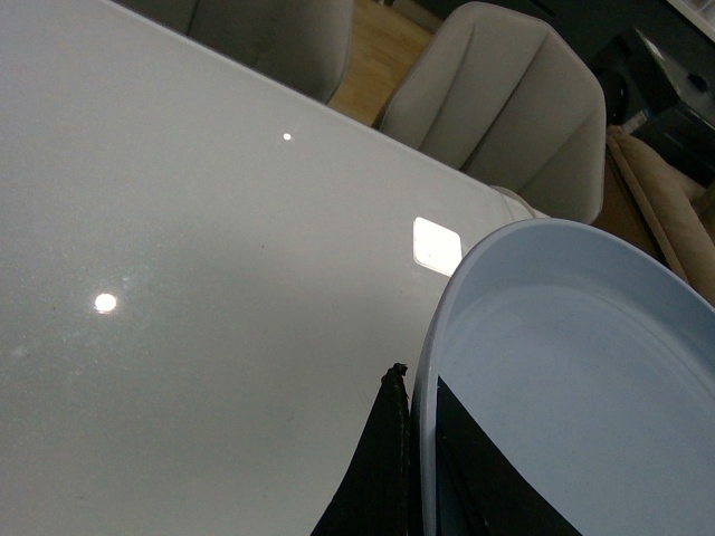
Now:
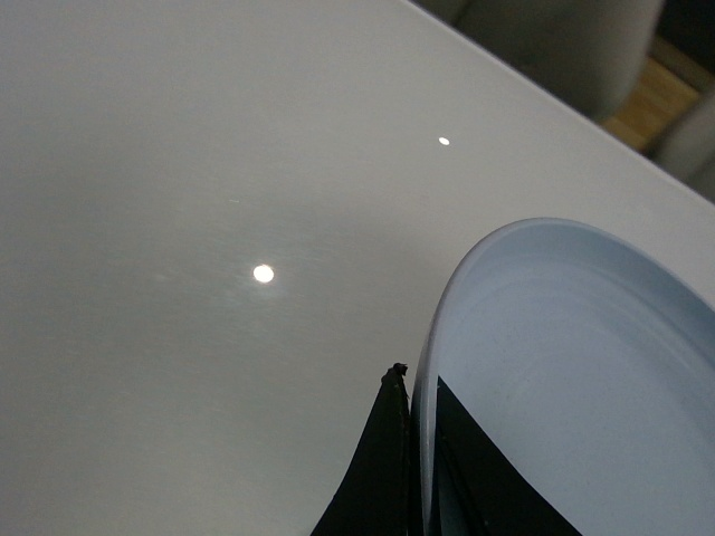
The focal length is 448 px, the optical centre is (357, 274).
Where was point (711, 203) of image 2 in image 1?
[424, 155]
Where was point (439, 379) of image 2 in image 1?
on the gripper
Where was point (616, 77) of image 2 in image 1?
[332, 56]
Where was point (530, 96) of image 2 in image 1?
[248, 79]
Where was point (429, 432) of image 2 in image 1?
on the gripper
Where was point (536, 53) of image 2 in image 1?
[266, 39]
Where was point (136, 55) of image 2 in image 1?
out of view
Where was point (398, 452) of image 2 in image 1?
on the gripper
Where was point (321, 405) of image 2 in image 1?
out of view
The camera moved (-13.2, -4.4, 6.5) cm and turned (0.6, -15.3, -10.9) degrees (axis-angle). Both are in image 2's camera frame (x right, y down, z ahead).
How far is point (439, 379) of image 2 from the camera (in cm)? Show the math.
In image 1: it moves with the camera, so can't triangulate
Estimated depth ≈ 8.8 cm
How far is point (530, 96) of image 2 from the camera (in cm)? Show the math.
In image 1: (248, 79)
Lens distortion: small
Corrected for the turn = (248, 79) rotated by (-0.6, 15.3, 10.9) degrees = (406, 82)
Shift in x = 406 − 530 = -124 px
Pixels from centre = 406 − 357 = 49 px
Depth = (focal length × move right − pixels from centre × move ahead) ÷ shift = (448 × (-13.2) − 49 × 6.5) ÷ (-124) = (-5913.6 − 318.5) ÷ (-124) = -6232.1 ÷ (-124) = 50.3 cm
